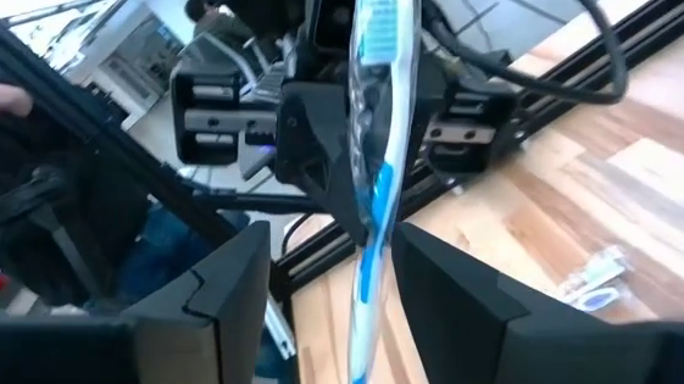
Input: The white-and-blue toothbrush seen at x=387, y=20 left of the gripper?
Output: no
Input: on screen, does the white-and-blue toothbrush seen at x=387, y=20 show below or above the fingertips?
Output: The white-and-blue toothbrush seen at x=387, y=20 appears above the fingertips in the picture.
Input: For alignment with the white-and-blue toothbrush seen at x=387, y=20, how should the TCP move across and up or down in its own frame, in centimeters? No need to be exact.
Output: The gripper should go 2 cm right and 6 cm up.
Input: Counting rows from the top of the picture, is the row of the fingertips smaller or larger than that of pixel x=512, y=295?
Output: The row number is smaller for the fingertips.
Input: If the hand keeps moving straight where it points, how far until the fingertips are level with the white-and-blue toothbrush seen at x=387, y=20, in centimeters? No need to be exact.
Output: 4 cm more.
